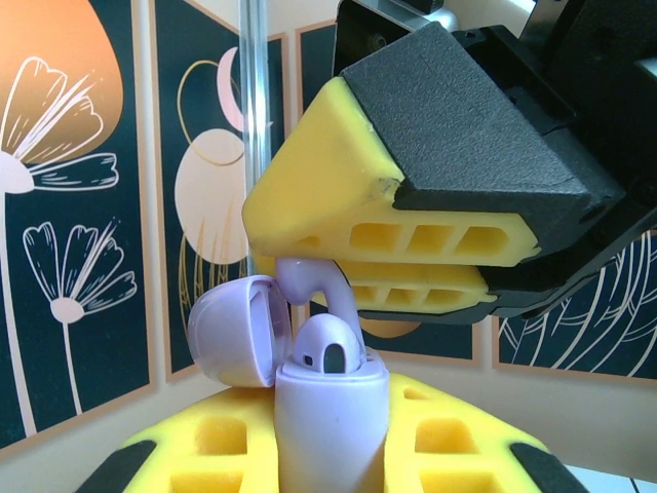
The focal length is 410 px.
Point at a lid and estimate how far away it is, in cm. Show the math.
Location: (240, 331)
Endpoints: (239, 279), (239, 385)
Span in the image = 385 - 279 = 106 px
Physical span: about 2.0 cm
Depth = focal length * physical span / span in the image = 410 * 2.0 / 106 = 7.7 cm
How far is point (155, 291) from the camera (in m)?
0.616
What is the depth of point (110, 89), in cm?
54.8
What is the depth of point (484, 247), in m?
0.089
